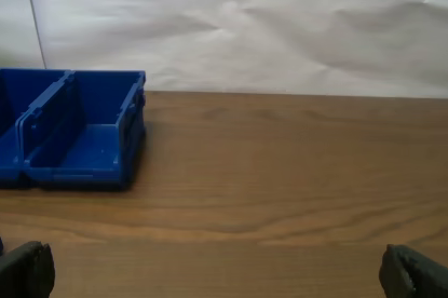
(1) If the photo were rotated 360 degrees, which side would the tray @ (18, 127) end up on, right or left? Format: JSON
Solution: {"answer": "left"}
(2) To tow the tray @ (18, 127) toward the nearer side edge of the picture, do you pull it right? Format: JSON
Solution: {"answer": "no"}
